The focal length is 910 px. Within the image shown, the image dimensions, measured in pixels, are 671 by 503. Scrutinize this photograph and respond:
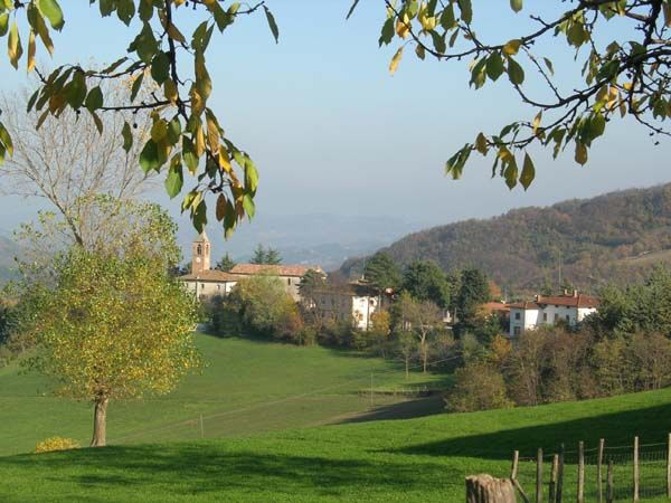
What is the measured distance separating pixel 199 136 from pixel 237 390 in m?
55.3

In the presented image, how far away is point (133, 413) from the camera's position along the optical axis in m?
47.8

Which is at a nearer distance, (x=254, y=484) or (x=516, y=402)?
(x=254, y=484)

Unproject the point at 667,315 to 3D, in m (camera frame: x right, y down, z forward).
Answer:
(15.28, 2.96, 41.91)

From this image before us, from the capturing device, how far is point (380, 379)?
5891 cm

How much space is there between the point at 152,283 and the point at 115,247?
1.39 meters

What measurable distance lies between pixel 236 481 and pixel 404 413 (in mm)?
30715

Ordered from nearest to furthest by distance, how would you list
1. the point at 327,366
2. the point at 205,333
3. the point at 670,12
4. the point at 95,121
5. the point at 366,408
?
1. the point at 95,121
2. the point at 670,12
3. the point at 366,408
4. the point at 327,366
5. the point at 205,333

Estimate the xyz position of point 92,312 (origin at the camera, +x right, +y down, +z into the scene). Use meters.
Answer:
(-5.64, 1.41, 21.11)

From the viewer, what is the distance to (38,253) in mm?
22359

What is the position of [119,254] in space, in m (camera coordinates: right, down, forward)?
(-5.33, 0.07, 22.41)

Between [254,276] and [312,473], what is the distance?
6261 centimetres

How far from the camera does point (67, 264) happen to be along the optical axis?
21828mm

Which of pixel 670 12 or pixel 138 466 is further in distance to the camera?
pixel 138 466

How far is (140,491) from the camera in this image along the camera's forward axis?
13.4 m

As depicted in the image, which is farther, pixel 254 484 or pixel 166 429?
pixel 166 429

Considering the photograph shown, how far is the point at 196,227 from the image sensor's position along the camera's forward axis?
326 cm

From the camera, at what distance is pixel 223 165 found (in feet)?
9.66

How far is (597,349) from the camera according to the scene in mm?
37812

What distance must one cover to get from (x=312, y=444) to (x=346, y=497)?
19.4 feet

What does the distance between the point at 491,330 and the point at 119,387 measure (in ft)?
141

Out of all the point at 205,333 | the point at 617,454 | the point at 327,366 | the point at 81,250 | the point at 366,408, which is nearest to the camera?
the point at 617,454

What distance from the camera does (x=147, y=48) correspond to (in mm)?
2756
